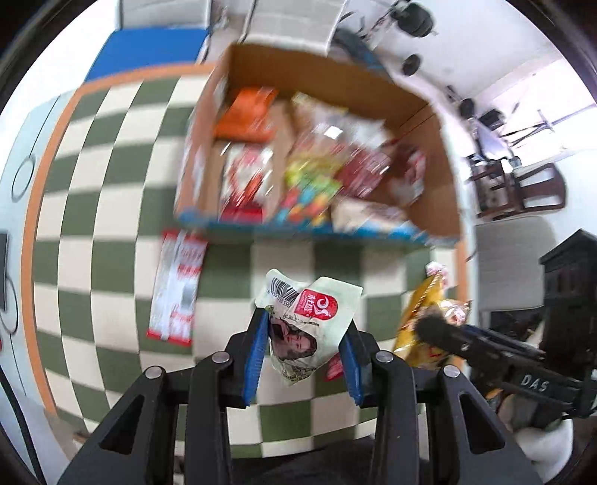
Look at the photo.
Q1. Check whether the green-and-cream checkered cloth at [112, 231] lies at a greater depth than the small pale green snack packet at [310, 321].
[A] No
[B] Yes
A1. [B] Yes

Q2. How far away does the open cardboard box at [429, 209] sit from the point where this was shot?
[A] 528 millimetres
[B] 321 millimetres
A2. [B] 321 millimetres

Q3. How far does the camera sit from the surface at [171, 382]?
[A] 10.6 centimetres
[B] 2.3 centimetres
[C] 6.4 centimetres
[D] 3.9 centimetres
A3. [C] 6.4 centimetres

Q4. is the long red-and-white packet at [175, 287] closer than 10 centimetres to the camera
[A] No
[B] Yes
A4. [A] No

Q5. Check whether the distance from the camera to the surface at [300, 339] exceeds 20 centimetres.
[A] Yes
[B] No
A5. [B] No

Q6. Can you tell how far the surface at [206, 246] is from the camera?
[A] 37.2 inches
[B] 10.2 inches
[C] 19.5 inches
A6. [B] 10.2 inches

